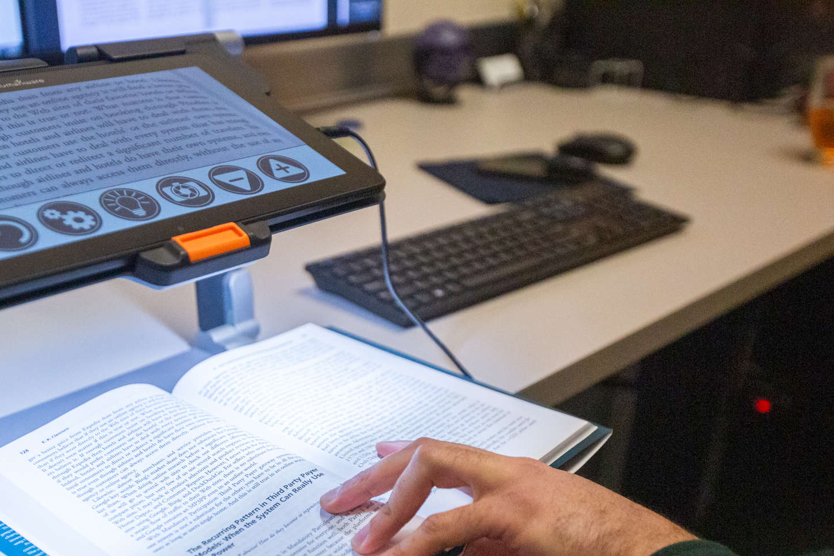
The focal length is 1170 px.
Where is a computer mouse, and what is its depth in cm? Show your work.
Position in the image: (599, 148)
Edges: (558, 145), (636, 150)
Apparent size = √((636 − 558)² + (150 − 145)²) = 78 px
Actual size ≈ 7.6 cm
Depth = focal length × actual size ÷ apparent size = 1170 × 7.6 ÷ 78 = 114.0 cm
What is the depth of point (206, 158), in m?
0.613
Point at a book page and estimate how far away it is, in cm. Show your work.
Position in the image: (362, 400)
Edges: (184, 376), (585, 431)
Apparent size = √((585 − 184)² + (431 − 376)²) = 405 px
Actual size ≈ 23.1 cm
Depth = focal length × actual size ÷ apparent size = 1170 × 23.1 ÷ 405 = 66.7 cm
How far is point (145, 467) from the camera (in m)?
0.594
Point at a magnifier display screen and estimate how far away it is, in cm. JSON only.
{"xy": [67, 158], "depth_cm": 58.1}
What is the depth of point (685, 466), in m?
1.222
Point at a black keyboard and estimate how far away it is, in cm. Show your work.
Position in the image: (497, 250)
Edges: (322, 288), (686, 219)
Apparent size = √((686 − 322)² + (288 − 219)²) = 370 px
Actual size ≈ 27.6 cm
Depth = focal length × actual size ÷ apparent size = 1170 × 27.6 ÷ 370 = 87.3 cm
